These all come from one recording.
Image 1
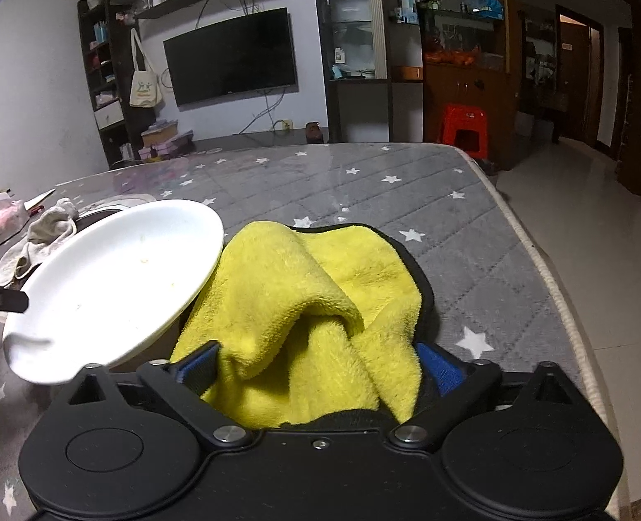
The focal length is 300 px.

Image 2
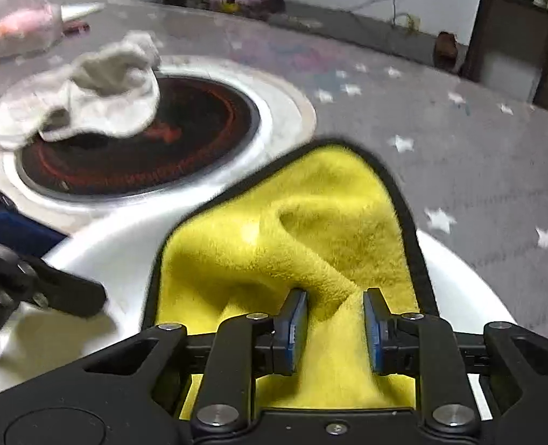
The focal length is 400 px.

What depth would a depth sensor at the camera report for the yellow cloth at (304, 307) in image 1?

11.4 cm

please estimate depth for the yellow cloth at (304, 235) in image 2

15.5 cm

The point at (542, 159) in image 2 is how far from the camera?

32.4 cm

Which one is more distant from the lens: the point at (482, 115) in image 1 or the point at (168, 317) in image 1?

The point at (482, 115) in image 1

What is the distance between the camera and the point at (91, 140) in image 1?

192.1 cm

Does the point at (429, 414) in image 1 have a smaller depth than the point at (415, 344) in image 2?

Yes

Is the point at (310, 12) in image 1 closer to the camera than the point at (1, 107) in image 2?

No

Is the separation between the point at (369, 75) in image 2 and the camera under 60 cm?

Yes

